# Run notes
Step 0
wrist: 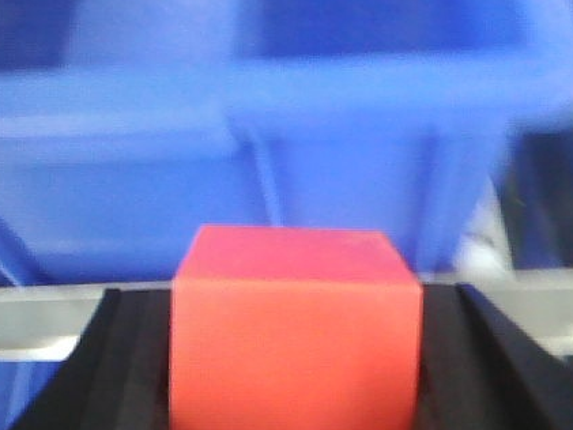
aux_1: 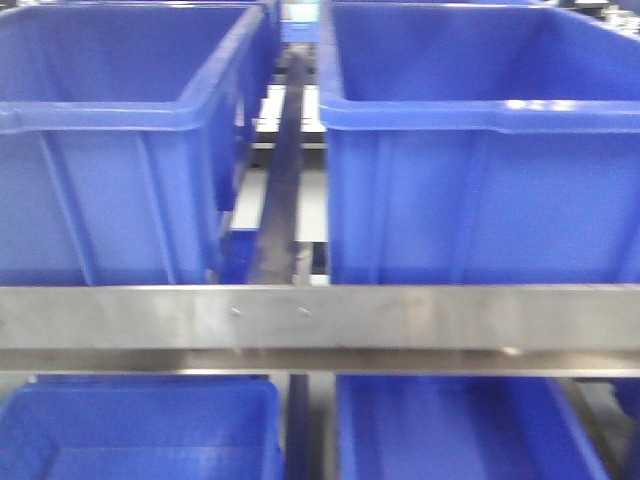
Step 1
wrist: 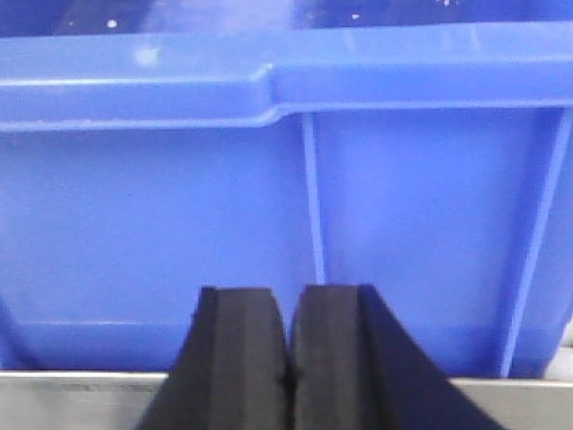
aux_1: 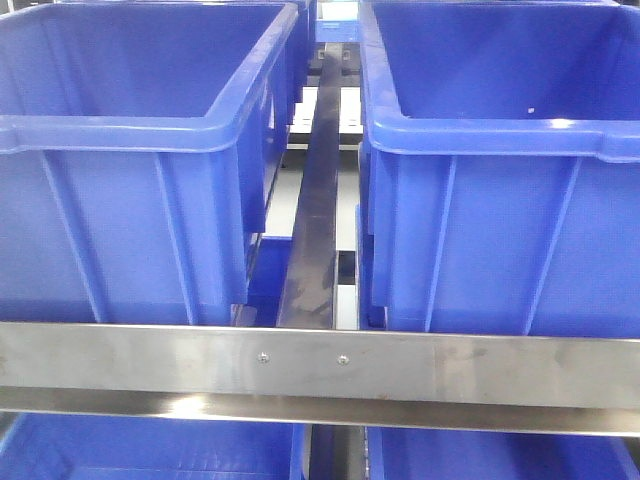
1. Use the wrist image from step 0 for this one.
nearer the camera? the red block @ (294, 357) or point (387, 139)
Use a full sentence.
The red block @ (294, 357) and point (387, 139) differ in depth, and the closer of them is the red block @ (294, 357).
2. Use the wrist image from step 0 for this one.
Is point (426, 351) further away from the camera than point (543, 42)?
No.
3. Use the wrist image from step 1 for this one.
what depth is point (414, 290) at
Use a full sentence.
By my estimate, point (414, 290) is 245mm from the camera.
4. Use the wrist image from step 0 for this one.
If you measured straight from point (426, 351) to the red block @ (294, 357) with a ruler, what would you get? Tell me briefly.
Between point (426, 351) and the red block @ (294, 357), the distance is 19mm.
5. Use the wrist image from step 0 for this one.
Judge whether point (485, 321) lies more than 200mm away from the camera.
No.
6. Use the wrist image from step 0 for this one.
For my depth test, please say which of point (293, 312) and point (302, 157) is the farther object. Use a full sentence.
Of point (293, 312) and point (302, 157), the camera is farther from point (302, 157).
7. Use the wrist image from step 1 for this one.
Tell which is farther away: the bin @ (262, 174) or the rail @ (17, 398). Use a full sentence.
Comparing the bin @ (262, 174) with the rail @ (17, 398), the object at greater depth is the rail.
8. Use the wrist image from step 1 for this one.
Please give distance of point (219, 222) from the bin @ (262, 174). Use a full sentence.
The actual distance between point (219, 222) and the bin @ (262, 174) is close to 26mm.
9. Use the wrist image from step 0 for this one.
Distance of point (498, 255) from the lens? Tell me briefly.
The range from the camera to point (498, 255) is 385mm.
